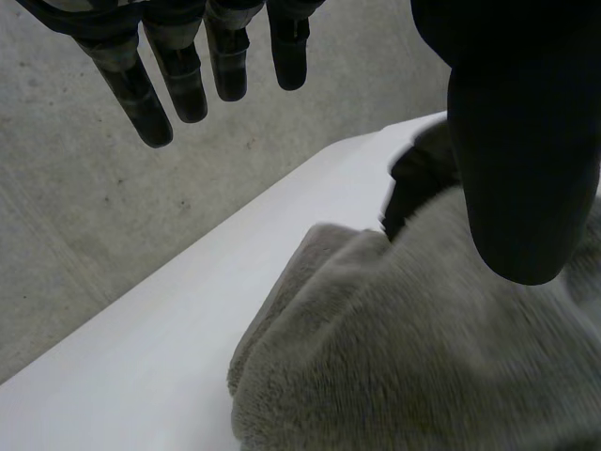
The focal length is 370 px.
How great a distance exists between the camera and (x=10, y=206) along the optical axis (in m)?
0.539

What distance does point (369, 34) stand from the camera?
1.094m

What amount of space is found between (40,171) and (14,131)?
6.5 centimetres

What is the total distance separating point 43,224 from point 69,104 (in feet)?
0.641

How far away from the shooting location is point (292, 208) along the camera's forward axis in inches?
24.63

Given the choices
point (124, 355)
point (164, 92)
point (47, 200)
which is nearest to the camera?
point (124, 355)

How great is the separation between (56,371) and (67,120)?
38.1 cm

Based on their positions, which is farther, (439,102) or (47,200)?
(439,102)

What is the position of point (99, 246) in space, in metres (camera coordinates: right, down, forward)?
(-0.340, 0.030, 0.616)

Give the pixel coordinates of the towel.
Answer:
[412,365]

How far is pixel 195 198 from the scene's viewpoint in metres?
0.731

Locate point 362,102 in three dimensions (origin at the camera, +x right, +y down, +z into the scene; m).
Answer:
(0.176, -0.365, 1.068)

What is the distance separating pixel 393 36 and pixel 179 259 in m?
0.988

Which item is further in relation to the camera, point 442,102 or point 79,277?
point 442,102

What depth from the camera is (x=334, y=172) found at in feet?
2.303

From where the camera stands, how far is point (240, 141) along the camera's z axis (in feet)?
2.627

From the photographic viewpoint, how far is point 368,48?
1.091 meters

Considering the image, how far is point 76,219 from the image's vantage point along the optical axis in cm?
59.5
